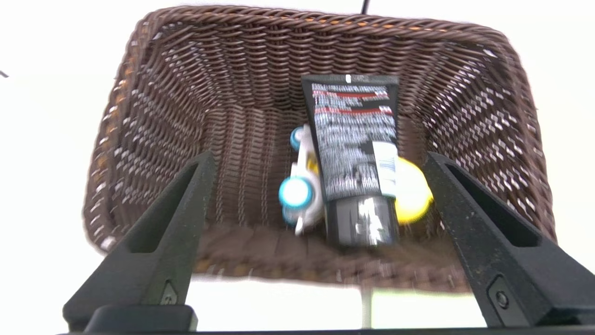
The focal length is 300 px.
The spot at pixel 399,255 vs the spot at pixel 383,309, which is nearer the lens?
the spot at pixel 399,255

Which lies at a shorter distance from the camera: the spot at pixel 307,197 or the spot at pixel 562,32?
the spot at pixel 307,197

Please report the distance between the lens and the black tube seen at 355,153.
0.20 m

If I drew a straight line from the spot at pixel 383,309 to the spot at pixel 307,197, how long would it be?
0.12 m

How much distance separates the camera from the duck toy seen at 304,195?
0.22 m

whats closer to the camera the spot at pixel 102,227 or the spot at pixel 485,61
the spot at pixel 102,227

how far apart the spot at pixel 500,69 and the duck toy seen at 304,195
0.18 m

depth from camera for the spot at pixel 500,69
0.23 m

